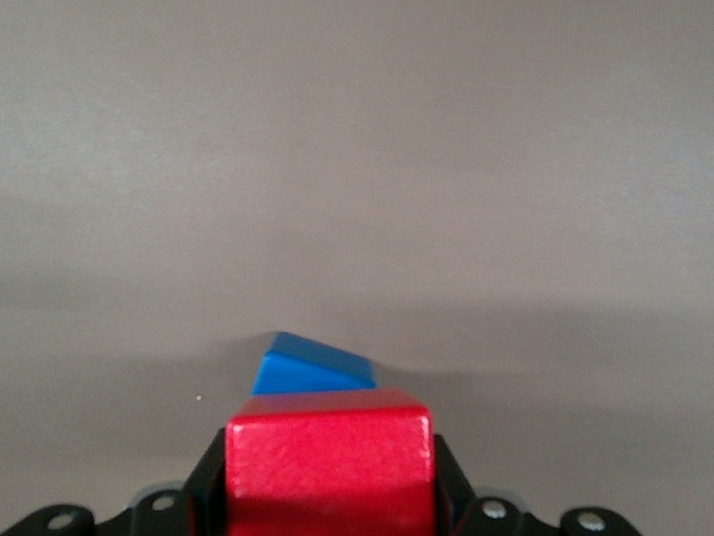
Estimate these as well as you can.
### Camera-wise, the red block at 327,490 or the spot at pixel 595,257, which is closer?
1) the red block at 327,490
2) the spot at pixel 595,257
1

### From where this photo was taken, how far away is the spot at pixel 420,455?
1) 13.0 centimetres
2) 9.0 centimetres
1

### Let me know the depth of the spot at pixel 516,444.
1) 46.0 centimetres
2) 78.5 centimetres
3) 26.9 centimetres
3

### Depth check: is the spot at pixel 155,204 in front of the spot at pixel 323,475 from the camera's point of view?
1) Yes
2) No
2

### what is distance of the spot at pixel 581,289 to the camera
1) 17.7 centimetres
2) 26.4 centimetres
2

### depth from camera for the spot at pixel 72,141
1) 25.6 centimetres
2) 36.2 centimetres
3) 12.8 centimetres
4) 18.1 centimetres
1

